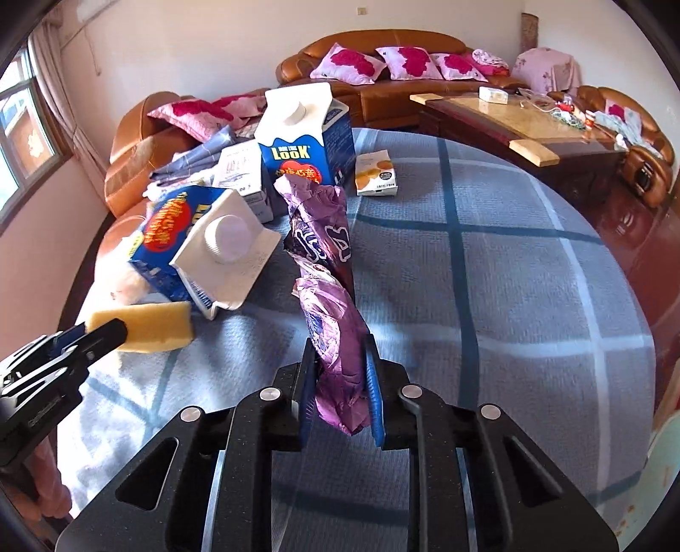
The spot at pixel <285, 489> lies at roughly four inches from the camera.
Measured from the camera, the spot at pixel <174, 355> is seven inches away.
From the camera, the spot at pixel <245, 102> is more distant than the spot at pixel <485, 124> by twenty-six inches.
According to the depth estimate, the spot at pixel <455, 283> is seven inches from the camera.
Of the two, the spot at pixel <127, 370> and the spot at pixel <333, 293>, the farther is the spot at pixel <127, 370>.
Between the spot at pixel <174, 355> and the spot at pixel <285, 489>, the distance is five inches.
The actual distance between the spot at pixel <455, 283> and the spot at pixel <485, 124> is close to thirty-seven inches.
